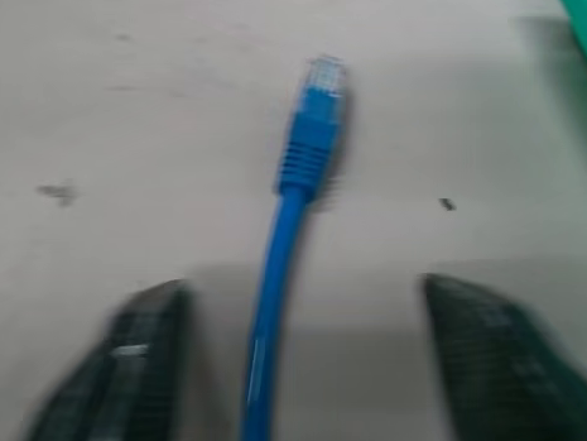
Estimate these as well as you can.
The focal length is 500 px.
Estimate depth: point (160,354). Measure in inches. 3.0 inches
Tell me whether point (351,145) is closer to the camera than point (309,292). No
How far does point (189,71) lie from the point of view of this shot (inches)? 5.4 inches
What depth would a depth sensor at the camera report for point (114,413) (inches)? 2.5 inches
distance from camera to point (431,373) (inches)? 3.8 inches
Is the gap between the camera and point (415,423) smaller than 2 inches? No
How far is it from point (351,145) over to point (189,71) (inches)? 1.9 inches
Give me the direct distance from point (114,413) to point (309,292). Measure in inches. 2.0 inches
